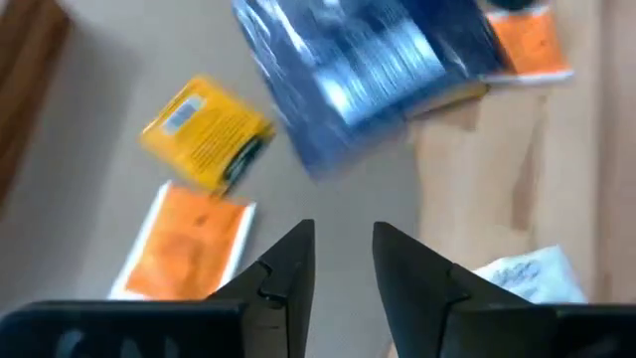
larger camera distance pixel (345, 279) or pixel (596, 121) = pixel (596, 121)
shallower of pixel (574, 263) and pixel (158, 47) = pixel (574, 263)
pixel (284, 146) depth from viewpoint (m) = 0.24
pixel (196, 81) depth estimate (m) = 0.23
